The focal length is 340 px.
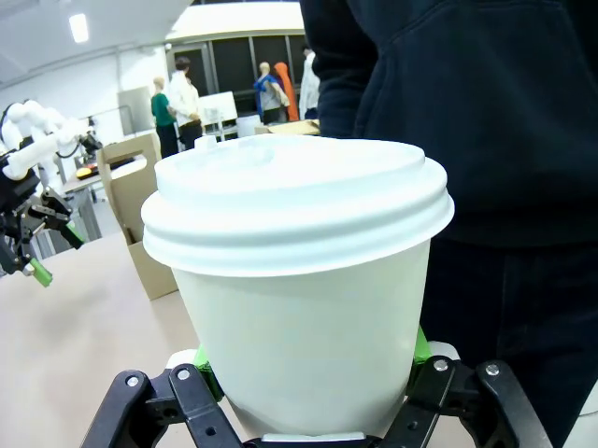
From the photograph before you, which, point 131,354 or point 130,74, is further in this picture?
point 130,74

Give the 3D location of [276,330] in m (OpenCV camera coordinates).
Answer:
(-0.005, 0.024, 0.079)

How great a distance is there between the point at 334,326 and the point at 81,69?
653.2cm

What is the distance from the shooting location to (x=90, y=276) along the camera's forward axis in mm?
558

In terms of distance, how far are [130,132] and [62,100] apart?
4.758 feet

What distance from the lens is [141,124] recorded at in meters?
5.42

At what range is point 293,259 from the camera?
0.07 meters

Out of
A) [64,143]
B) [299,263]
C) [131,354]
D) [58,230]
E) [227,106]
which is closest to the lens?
[299,263]

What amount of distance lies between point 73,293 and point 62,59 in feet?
19.57

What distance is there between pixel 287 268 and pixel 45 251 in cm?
226.9

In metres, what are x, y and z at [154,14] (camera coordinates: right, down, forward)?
(-1.991, -3.014, 3.722)

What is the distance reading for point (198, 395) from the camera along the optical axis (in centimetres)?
9.2

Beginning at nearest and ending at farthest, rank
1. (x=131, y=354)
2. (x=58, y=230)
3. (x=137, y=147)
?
1. (x=131, y=354)
2. (x=58, y=230)
3. (x=137, y=147)

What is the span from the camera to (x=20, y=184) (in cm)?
32.1

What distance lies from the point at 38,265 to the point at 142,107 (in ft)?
19.76

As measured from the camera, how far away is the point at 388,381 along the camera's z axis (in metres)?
0.10

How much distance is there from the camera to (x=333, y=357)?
83 millimetres

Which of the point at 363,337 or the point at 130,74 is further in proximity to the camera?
the point at 130,74

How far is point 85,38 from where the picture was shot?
3688 millimetres

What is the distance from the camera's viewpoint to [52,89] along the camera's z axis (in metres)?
4.38

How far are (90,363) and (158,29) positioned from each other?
5.78m

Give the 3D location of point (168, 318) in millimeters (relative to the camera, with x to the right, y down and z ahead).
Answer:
(-171, 114, 417)

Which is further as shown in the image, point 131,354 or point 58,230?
point 58,230
